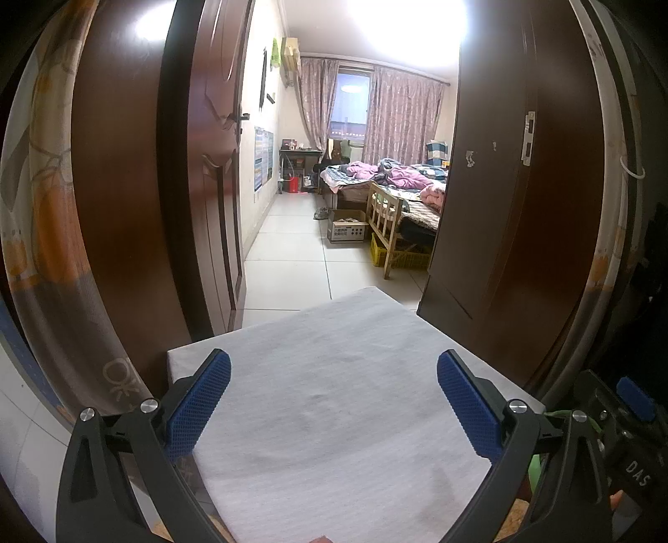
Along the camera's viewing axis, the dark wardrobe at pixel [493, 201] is 2.3 ft out.
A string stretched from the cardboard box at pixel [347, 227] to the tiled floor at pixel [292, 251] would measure 1.6 ft.
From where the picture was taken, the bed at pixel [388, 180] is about 7.2 ft away.
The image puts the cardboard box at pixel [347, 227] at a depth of 6.7 ft.
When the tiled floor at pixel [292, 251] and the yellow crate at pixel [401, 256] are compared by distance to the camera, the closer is the yellow crate.
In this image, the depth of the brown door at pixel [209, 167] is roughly 1.9 ft.
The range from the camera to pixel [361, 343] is 1.6 ft.
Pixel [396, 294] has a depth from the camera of 4.9 ft.
